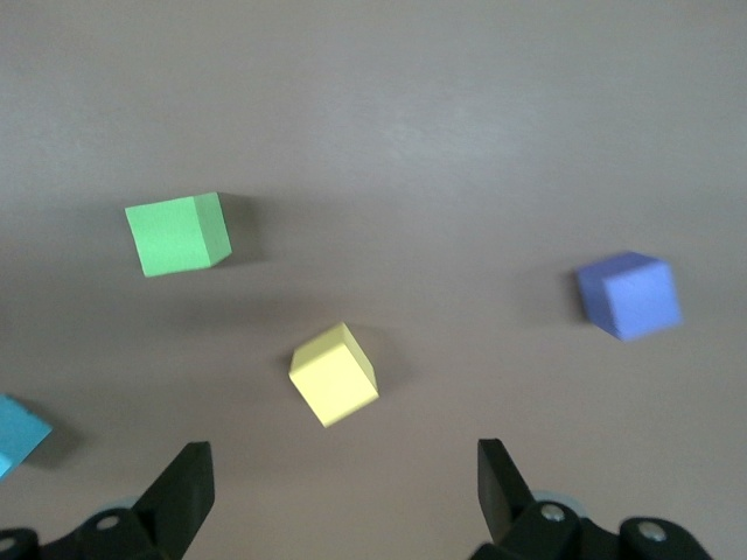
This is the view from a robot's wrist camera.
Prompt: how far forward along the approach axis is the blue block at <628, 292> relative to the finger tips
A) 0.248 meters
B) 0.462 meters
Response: A

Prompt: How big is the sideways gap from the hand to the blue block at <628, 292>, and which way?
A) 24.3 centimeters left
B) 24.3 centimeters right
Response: B

